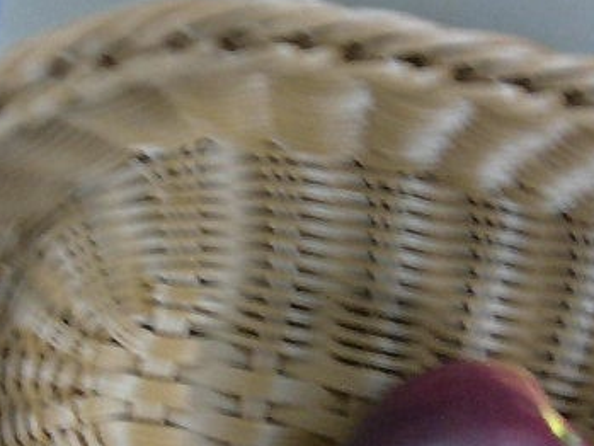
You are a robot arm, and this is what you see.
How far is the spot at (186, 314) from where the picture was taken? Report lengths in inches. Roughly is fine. 10 inches
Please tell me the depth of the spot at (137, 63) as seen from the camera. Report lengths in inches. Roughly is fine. 7 inches
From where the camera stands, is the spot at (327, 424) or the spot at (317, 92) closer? the spot at (317, 92)
